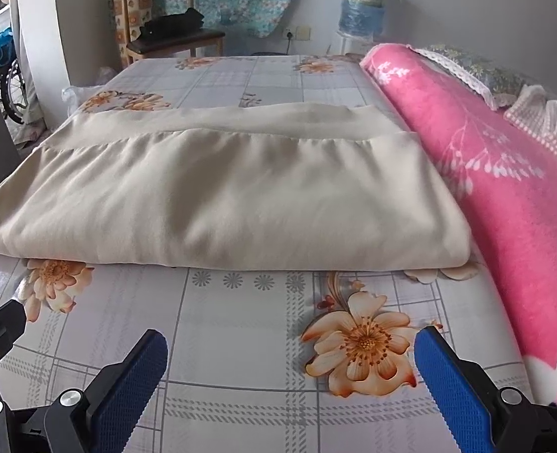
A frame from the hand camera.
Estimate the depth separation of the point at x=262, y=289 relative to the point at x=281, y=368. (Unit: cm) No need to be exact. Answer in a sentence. Taking the point at x=281, y=368 as the reference, the point at x=262, y=289 is farther away by 4 centimeters.
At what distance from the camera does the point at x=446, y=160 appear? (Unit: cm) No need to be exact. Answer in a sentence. The point at x=446, y=160 is at a depth of 37 centimeters.
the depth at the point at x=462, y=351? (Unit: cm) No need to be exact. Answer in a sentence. The z-distance from the camera to the point at x=462, y=351 is 18 centimeters.
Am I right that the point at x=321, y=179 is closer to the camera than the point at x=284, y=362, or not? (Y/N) N
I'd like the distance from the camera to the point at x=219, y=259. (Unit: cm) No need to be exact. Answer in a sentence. The point at x=219, y=259 sits 22 centimeters from the camera.
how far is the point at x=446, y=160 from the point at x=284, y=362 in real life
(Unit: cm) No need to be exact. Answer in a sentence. The distance from the point at x=284, y=362 to the point at x=446, y=160 is 34 centimeters.
